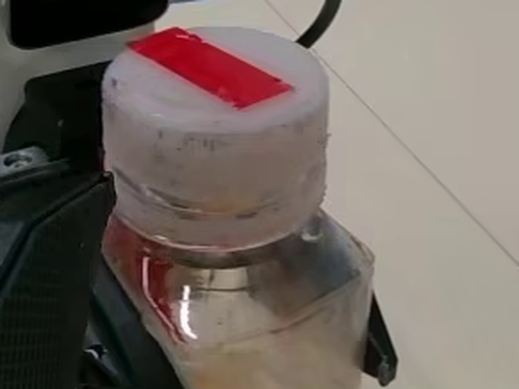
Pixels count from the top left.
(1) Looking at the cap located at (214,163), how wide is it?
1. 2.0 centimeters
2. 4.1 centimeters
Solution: 2
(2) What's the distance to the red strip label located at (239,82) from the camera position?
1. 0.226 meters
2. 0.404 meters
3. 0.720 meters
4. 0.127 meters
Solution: 4
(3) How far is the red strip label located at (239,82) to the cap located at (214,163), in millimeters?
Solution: 19 millimeters
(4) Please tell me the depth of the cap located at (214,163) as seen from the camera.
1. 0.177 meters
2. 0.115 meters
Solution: 2
